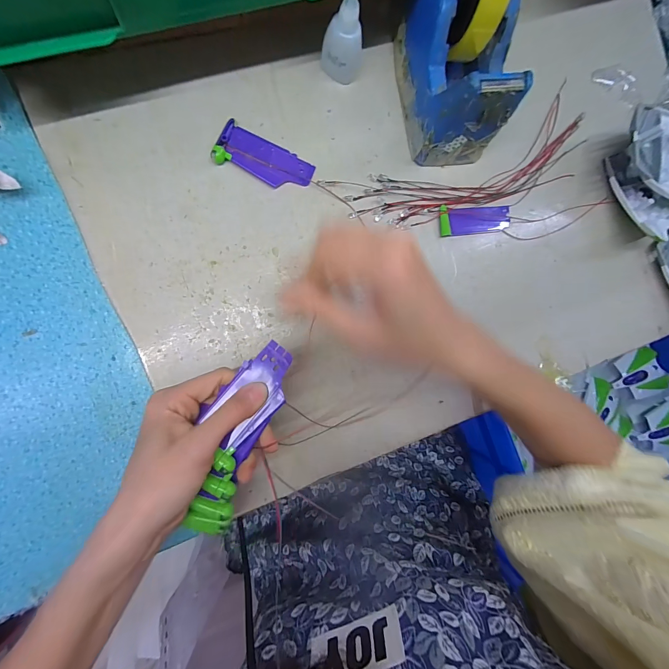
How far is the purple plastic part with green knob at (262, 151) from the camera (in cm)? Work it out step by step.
Edges: (219, 135), (307, 186)
Physical size ~ 9.7 cm
Size in pixels = sqrt((307 - 219)**2 + (186 - 135)**2) = 102 px
Focal length ~ 310 px
Distance from the camera = focal length * physical size / size in pixels = 310 * 9.7 / 102 = 29.5 cm
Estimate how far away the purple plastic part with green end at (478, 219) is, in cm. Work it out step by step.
Edges: (439, 222), (509, 219)
Physical size ~ 7.5 cm
Size in pixels = sqrt((509 - 439)**2 + (222 - 219)**2) = 70 px
Distance from the camera = focal length * physical size / size in pixels = 310 * 7.5 / 70 = 33.2 cm
